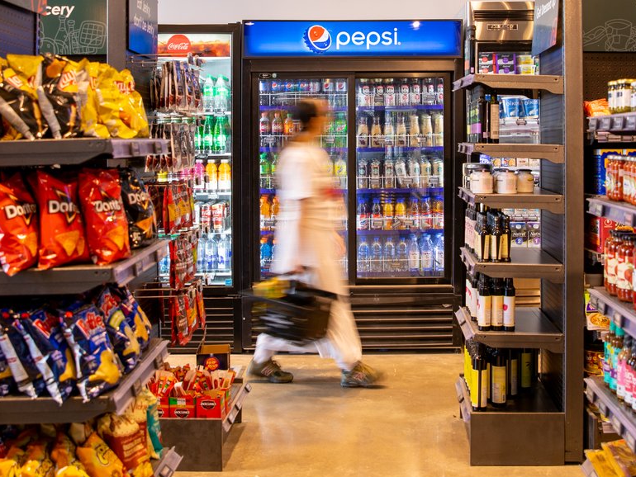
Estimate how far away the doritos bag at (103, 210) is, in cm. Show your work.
Edge pixels: (95, 168), (112, 263)
Physical size: about 30.0 cm
Size in pixels = sqrt((112 - 95)^2 + (263 - 168)^2) = 97 px
Focal length: about 790 px
Depth = focal length * physical size / size in pixels = 790 * 30.0 / 97 = 244.3 cm
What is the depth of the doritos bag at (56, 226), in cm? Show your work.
Edge pixels: (41, 170), (48, 269)
Physical size: about 30.1 cm
Size in pixels = sqrt((48 - 41)^2 + (269 - 170)^2) = 99 px
Depth = focal length * physical size / size in pixels = 790 * 30.1 / 99 = 240.2 cm
